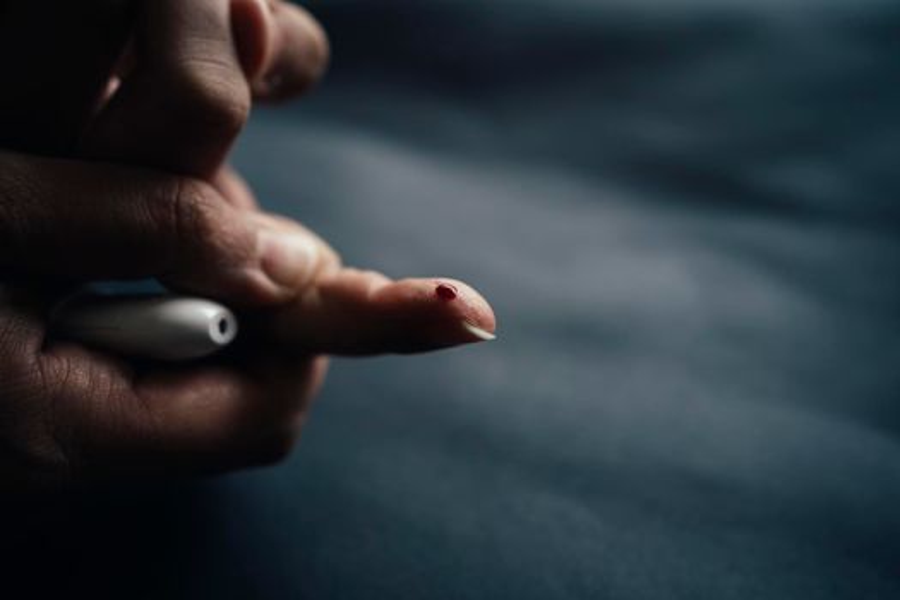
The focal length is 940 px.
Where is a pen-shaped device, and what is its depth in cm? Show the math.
Location: (146, 324)
Endpoints: (52, 319), (237, 331)
Size in pixels = sqrt((237 - 52)^2 + (331 - 319)^2) = 185 px
Real size ≈ 4.0 cm
Distance = focal length * real size / size in pixels = 940 * 4.0 / 185 = 20.3 cm
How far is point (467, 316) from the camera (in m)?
0.181
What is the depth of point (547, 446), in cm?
23.8
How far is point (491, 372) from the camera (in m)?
0.262
